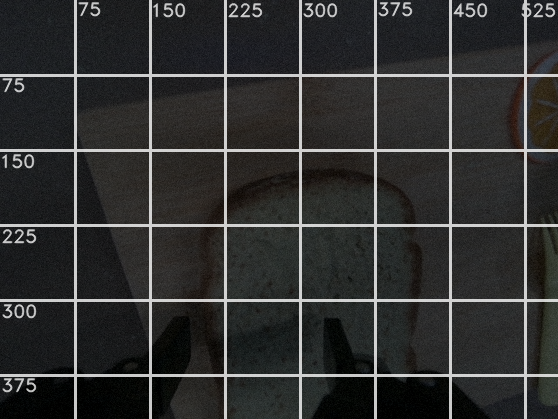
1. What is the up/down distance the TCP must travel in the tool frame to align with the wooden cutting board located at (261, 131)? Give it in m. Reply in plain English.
Estimate: 0.10 m up.
